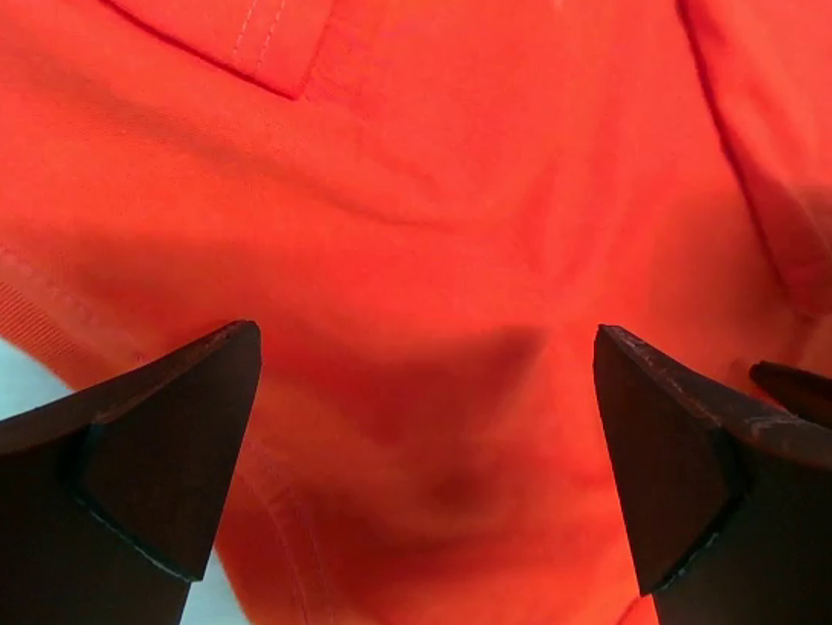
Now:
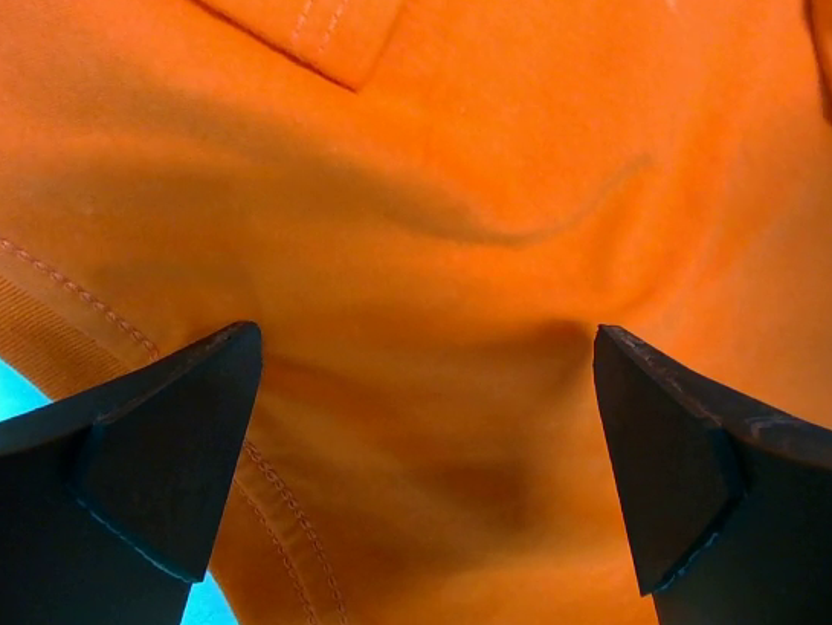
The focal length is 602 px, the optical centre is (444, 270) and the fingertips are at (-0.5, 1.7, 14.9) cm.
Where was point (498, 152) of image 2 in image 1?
[422, 145]
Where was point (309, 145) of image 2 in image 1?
[256, 149]
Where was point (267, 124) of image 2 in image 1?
[218, 132]
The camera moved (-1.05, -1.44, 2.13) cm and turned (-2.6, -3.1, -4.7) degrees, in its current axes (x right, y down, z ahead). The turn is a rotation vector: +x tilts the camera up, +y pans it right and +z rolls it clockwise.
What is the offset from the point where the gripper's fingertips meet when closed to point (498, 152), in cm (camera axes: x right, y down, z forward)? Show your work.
Same point in image 1: (422, 145)
Lens distortion: small
Without the rotation = (422, 145) rotated by (2.6, 3.1, 4.7) degrees = (466, 116)
Shift in y = 116 - 152 = -36 px
Pixels from centre = 116 - 270 = -154 px
Depth = (focal length * move down - pixels from centre * move ahead) / shift = (602 * (-1.44) - (-154) * 2.13) / (-36) = (-866.88 - (-328.02)) / (-36) = -538.86 / (-36) = 15.0 cm
Right of the camera = (x - centre x) * depth / focal length = (498 - 444) * 15.0 / 602 = 1.3 cm
Down from the camera = (y - centre y) * depth / focal length = (152 - 270) * 15.0 / 602 = -2.9 cm
Offset = (right, down, depth) - fingertips = (1.3, -2.9, 15.0) - (-0.5, 1.7, 14.9) = (1.8, -4.6, 0.1) cm
Between the fingers? no
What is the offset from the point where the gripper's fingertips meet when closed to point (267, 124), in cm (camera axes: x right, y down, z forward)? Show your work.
Same point in image 1: (218, 132)
Lens distortion: small
Without the rotation = (218, 132) rotated by (2.6, 3.1, 4.7) degrees = (265, 89)
Shift in y = 89 - 124 = -35 px
Pixels from centre = 89 - 270 = -181 px
Depth = (focal length * move down - pixels from centre * move ahead) / shift = (602 * (-1.44) - (-181) * 2.13) / (-35) = (-866.88 - (-385.53)) / (-35) = -481.35 / (-35) = 13.8 cm
Right of the camera = (x - centre x) * depth / focal length = (267 - 444) * 13.8 / 602 = -4.1 cm
Down from the camera = (y - centre y) * depth / focal length = (124 - 270) * 13.8 / 602 = -3.3 cm
Offset = (right, down, depth) - fingertips = (-4.1, -3.3, 13.8) - (-0.5, 1.7, 14.9) = (-3.6, -5.0, -1.1) cm
Between the fingers? no
